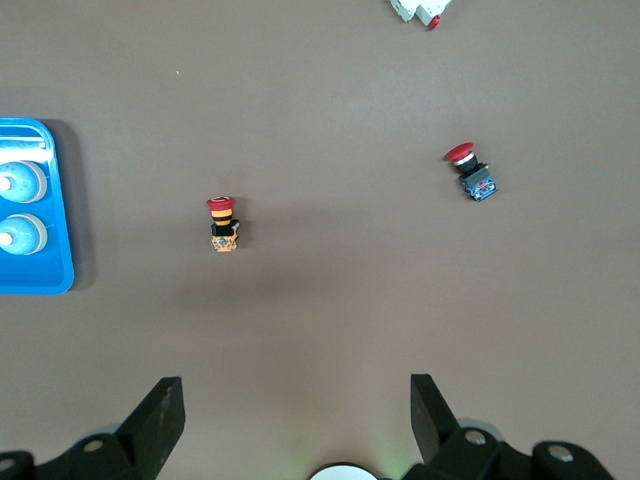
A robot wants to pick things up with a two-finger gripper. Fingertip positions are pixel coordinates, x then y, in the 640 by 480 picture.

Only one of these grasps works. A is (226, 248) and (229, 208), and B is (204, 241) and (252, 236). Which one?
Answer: B

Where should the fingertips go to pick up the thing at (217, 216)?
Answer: [[208, 223], [246, 221]]

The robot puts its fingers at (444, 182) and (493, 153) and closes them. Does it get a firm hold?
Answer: Yes

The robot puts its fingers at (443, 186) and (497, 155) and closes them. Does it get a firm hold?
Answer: Yes

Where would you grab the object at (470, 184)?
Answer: [[451, 182], [489, 160]]

